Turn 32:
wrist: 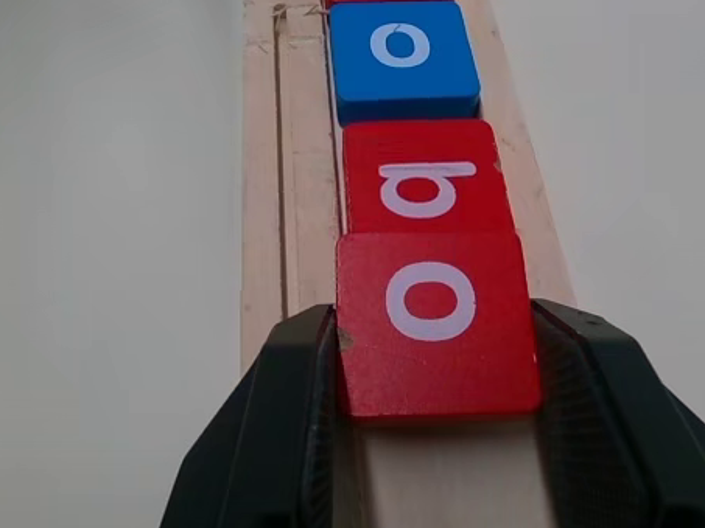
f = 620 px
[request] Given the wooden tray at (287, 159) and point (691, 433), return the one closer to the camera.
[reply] point (691, 433)
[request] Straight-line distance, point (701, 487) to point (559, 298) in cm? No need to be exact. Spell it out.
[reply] six centimetres
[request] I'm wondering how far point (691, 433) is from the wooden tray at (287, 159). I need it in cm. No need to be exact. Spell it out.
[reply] nine centimetres
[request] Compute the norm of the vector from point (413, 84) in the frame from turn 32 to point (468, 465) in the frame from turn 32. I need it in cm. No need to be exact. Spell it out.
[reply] seven centimetres
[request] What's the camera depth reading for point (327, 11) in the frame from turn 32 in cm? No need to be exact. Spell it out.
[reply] fourteen centimetres
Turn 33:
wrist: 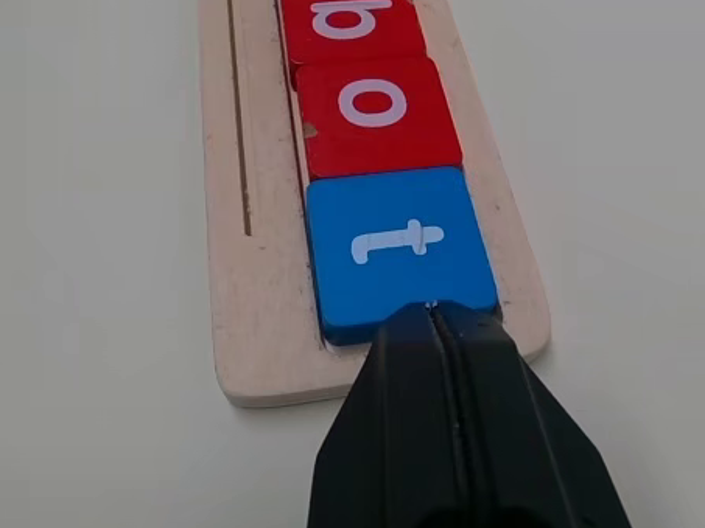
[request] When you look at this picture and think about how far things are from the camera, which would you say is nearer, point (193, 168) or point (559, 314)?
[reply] point (559, 314)
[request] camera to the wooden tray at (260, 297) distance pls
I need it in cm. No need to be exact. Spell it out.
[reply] twelve centimetres
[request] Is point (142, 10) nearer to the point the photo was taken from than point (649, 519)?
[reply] no
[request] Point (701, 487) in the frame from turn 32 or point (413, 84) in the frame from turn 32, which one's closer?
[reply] point (701, 487) in the frame from turn 32
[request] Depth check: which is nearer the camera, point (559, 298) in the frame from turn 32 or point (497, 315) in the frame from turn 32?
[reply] point (497, 315) in the frame from turn 32
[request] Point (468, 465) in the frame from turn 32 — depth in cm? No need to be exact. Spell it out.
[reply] nine centimetres
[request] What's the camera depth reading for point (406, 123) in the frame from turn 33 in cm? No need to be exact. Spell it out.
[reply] thirteen centimetres
